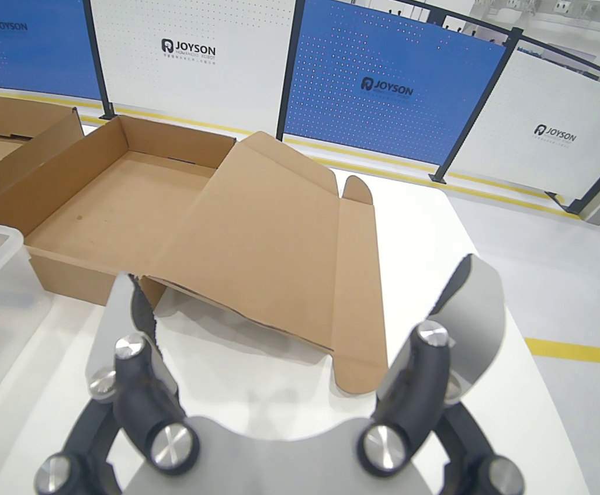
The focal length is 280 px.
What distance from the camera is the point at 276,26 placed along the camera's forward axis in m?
1.935

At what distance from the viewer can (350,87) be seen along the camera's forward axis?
2.175m

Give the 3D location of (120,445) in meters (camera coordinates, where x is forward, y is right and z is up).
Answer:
(0.203, -0.144, -0.160)

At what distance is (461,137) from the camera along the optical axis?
7.749 ft

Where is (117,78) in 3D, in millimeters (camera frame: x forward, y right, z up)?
(2177, -1481, 1388)

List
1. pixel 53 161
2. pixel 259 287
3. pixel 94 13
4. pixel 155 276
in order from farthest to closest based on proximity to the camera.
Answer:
1. pixel 94 13
2. pixel 53 161
3. pixel 259 287
4. pixel 155 276

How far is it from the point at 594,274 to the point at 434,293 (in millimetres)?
2438

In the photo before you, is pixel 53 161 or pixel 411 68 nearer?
pixel 53 161

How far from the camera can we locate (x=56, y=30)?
1.911 metres

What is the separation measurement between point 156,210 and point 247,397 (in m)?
0.297

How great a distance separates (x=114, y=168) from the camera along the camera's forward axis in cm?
46.0

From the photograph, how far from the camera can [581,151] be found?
7.635ft

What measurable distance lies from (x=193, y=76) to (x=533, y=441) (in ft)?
8.765

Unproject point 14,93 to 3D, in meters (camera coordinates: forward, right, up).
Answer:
(2.229, -2.549, 1.398)

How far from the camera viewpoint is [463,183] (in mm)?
2587

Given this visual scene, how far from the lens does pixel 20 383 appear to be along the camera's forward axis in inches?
8.55

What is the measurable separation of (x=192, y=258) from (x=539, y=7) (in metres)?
3.912

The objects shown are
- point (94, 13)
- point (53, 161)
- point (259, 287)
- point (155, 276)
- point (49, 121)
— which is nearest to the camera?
point (155, 276)

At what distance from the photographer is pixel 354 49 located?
2.006m

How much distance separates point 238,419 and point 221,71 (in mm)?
2488

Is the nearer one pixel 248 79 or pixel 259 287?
pixel 259 287

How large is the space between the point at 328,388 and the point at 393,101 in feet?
7.978

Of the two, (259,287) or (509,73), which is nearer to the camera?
(259,287)
